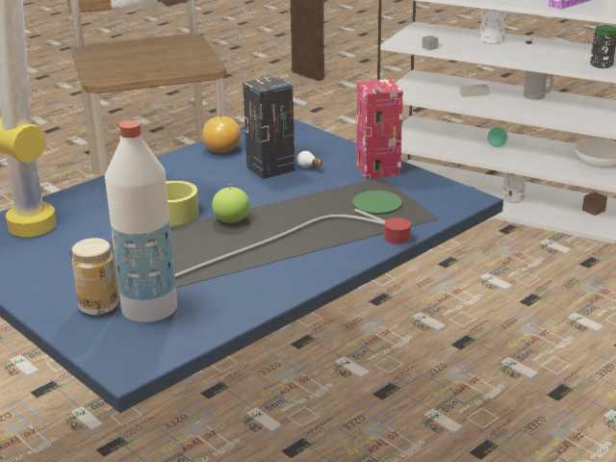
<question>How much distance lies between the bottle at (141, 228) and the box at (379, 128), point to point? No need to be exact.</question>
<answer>2 feet</answer>
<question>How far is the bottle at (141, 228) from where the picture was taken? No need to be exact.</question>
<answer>5 feet</answer>
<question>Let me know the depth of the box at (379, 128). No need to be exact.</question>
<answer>6 feet</answer>
